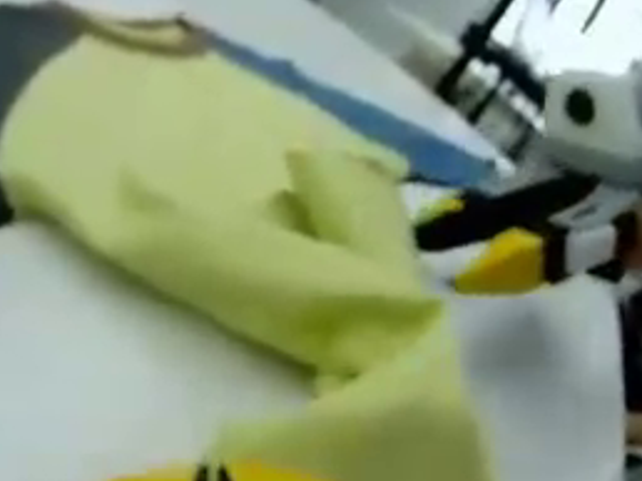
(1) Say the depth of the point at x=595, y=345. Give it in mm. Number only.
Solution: 431
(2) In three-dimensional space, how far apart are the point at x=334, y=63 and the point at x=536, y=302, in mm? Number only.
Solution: 355
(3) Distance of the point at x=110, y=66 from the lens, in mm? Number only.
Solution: 275
